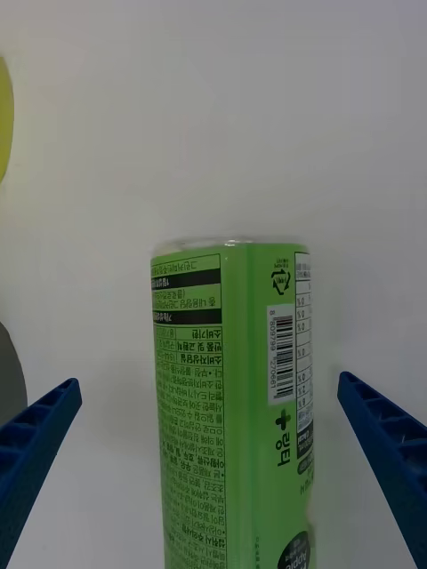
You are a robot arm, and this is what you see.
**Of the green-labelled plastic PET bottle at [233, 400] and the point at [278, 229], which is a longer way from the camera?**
the point at [278, 229]

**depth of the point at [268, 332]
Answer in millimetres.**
about 116 millimetres

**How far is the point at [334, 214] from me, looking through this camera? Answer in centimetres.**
about 15.7 centimetres

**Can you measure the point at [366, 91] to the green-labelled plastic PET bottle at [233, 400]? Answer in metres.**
about 0.139 metres

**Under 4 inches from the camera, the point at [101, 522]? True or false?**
false

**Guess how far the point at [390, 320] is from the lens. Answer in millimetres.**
about 150 millimetres

